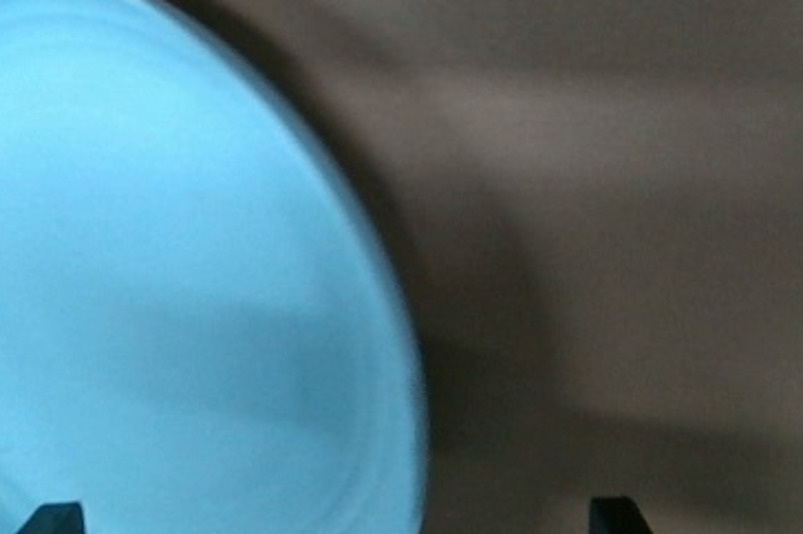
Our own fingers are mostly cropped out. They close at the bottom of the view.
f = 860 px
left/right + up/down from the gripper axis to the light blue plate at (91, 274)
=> 70 mm left, 32 mm up
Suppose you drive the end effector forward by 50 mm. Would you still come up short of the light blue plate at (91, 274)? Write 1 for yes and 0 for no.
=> 1
